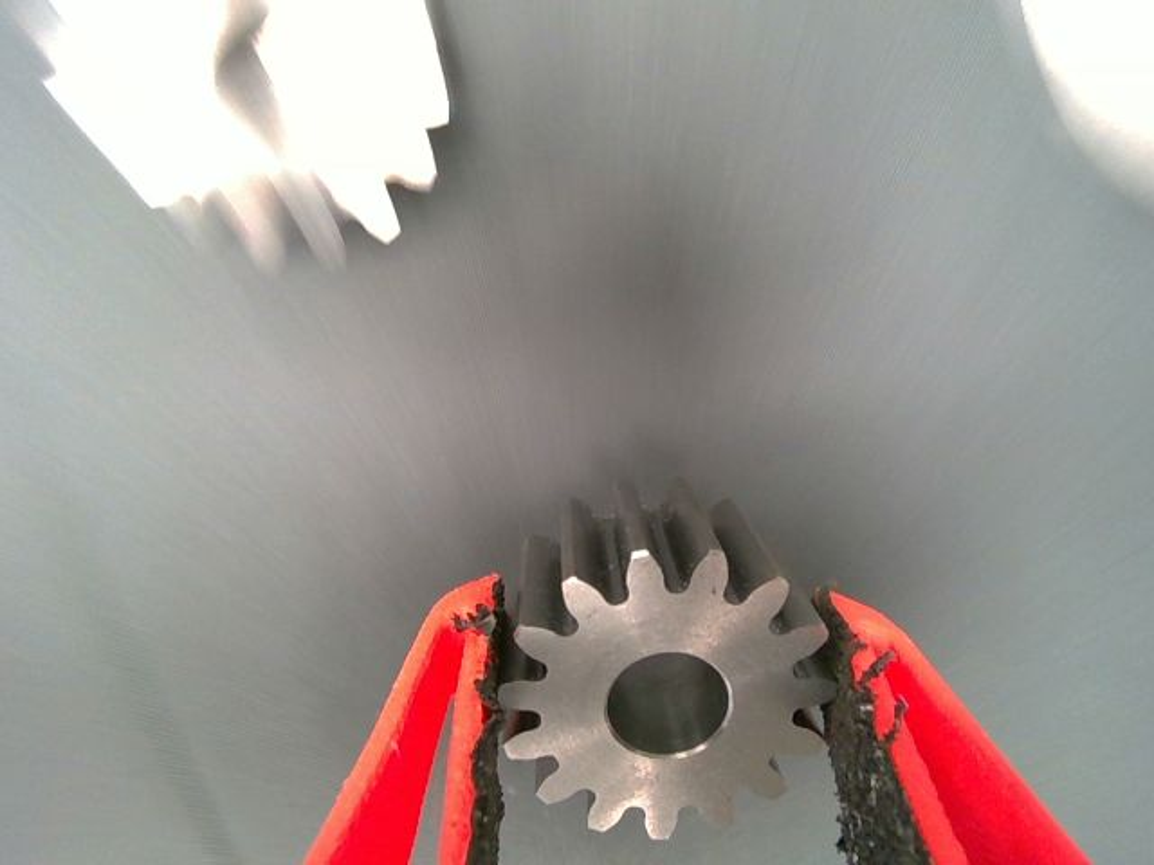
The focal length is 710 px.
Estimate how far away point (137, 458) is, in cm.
13.7
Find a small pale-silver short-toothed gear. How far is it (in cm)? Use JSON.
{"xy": [668, 629], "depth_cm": 8.0}
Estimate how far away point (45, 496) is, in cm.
13.8
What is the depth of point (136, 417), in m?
0.135
